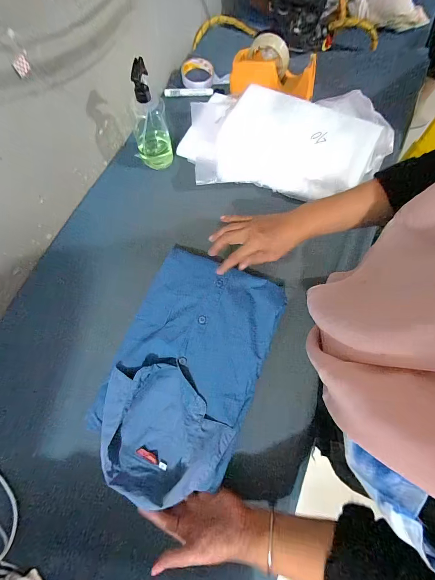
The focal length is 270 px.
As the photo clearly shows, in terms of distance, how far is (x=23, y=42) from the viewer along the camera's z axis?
379 mm

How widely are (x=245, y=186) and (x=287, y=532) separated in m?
0.58

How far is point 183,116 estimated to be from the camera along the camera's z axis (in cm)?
67.4

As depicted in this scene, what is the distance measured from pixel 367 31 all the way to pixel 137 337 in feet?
3.05

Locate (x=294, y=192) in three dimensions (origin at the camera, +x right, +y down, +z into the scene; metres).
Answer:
(0.161, -0.204, 0.569)

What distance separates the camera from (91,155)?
567 millimetres

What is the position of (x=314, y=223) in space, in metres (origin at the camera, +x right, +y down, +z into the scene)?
(0.138, -0.095, 0.389)

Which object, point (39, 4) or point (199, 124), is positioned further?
point (199, 124)

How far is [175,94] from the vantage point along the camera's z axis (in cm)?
68.3

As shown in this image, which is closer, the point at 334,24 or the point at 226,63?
the point at 334,24

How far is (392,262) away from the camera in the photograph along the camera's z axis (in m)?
0.27

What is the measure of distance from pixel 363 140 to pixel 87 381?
741mm

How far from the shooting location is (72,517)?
0.43m

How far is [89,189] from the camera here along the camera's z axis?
58.5 centimetres

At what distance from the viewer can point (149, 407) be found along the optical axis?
17.21 inches

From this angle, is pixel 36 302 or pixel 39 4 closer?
pixel 39 4

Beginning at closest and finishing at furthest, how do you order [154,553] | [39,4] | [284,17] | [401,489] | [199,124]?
[401,489] < [39,4] < [154,553] < [199,124] < [284,17]

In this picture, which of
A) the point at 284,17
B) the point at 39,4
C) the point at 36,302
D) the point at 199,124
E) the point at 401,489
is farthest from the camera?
the point at 284,17

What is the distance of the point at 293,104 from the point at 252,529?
768 millimetres

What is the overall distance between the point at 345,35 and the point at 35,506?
121.3cm

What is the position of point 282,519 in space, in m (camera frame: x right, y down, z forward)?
(0.082, 0.289, 0.343)

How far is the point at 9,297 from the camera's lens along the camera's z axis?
1.659ft

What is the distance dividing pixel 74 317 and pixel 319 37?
3.089 ft
